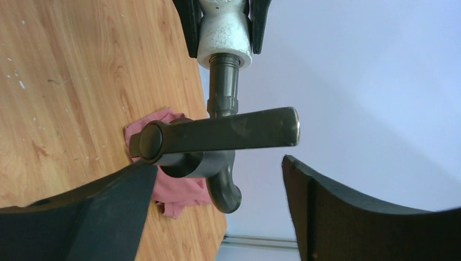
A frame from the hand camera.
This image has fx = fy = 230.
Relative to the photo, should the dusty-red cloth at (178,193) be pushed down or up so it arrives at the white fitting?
Up.
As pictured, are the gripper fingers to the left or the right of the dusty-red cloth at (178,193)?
Right.
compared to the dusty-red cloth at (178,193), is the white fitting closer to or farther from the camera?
Closer.
